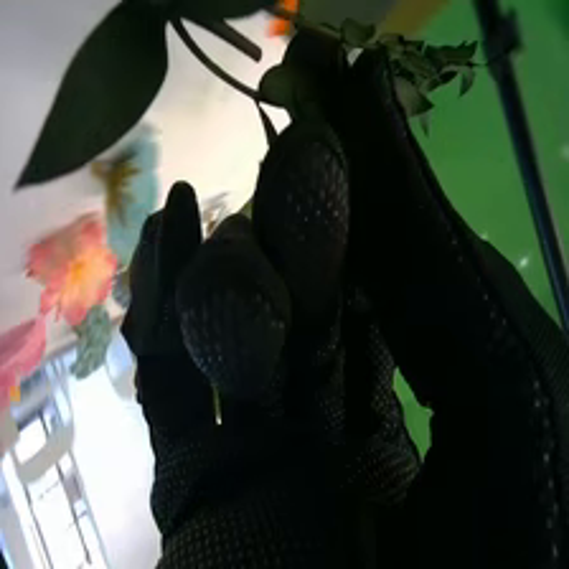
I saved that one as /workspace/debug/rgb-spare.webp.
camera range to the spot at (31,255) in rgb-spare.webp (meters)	0.152
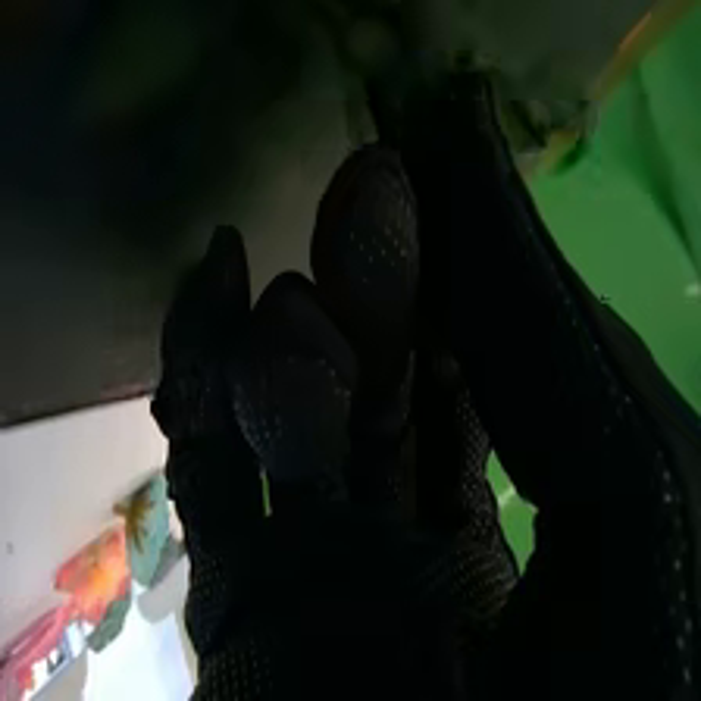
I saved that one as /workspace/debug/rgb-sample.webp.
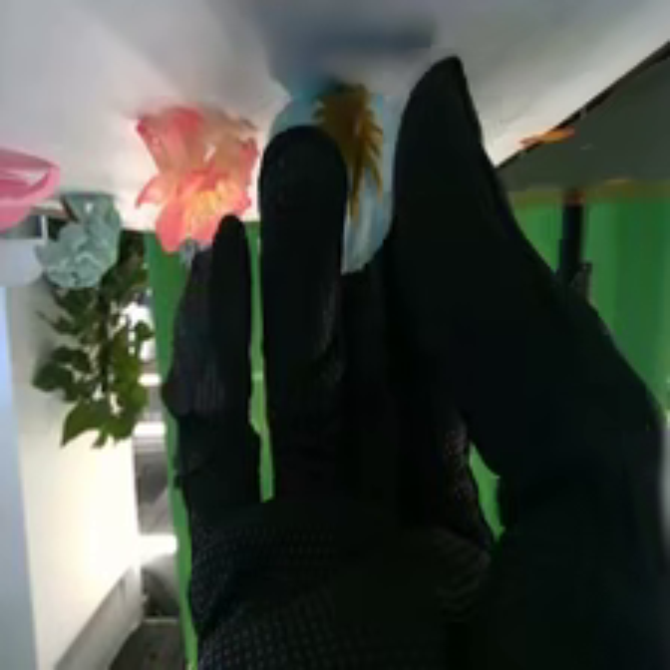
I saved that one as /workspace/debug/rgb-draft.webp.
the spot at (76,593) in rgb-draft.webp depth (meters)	2.717
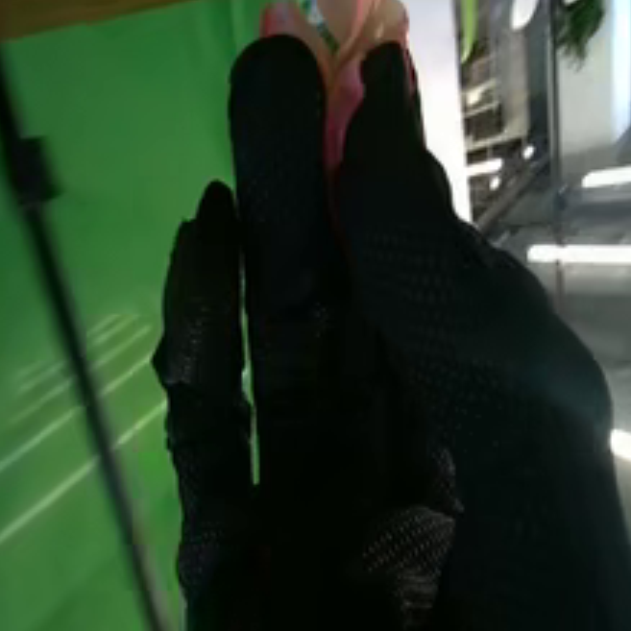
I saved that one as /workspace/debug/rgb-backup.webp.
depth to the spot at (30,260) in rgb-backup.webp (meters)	0.285
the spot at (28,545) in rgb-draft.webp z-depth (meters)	2.345
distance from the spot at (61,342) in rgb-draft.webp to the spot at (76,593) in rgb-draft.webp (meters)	1.168
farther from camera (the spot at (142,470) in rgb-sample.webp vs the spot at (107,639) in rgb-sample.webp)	spot at (107,639) in rgb-sample.webp
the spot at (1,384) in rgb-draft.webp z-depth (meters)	2.244
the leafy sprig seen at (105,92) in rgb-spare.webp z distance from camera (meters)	0.111
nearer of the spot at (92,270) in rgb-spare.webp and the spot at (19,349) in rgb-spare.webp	spot at (92,270) in rgb-spare.webp
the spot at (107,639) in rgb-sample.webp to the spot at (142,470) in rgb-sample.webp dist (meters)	0.206
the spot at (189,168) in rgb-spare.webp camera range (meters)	0.201
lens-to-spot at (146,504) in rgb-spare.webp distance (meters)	2.867
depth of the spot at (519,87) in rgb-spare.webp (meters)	0.343
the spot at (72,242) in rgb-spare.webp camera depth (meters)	0.158
